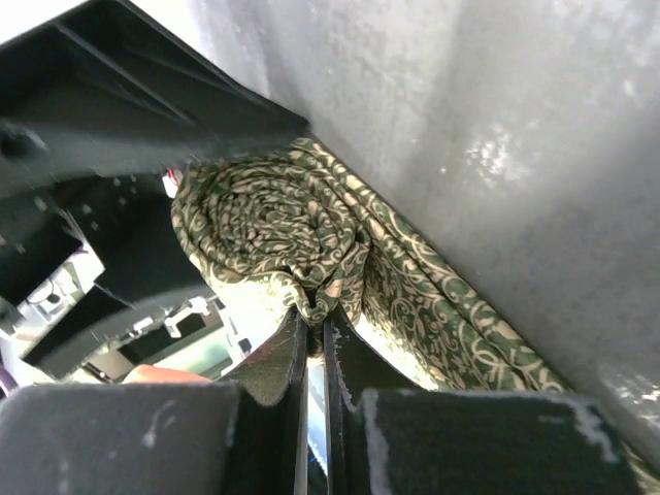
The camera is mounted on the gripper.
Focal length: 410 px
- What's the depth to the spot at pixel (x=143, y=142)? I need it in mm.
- ~115mm.
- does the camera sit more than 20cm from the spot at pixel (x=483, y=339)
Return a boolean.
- False
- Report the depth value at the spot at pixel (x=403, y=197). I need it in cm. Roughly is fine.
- ~11cm.
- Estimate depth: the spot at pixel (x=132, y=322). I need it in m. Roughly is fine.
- ~0.19m.
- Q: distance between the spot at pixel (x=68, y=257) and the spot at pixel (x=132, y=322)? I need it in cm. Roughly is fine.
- ~4cm.
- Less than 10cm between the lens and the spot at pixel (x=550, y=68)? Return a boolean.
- True
